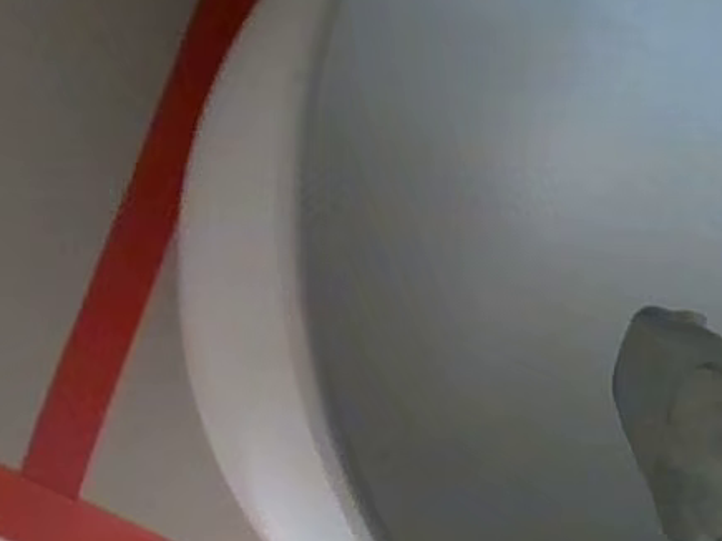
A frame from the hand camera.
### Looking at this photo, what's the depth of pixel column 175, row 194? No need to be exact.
16 cm.

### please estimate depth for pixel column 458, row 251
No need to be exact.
17 cm.

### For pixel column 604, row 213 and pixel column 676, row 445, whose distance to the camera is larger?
Pixel column 604, row 213.

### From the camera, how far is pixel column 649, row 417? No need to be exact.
14 cm.

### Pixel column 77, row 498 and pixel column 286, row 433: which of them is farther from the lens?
Pixel column 77, row 498.

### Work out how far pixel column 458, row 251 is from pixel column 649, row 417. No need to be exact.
5 cm.

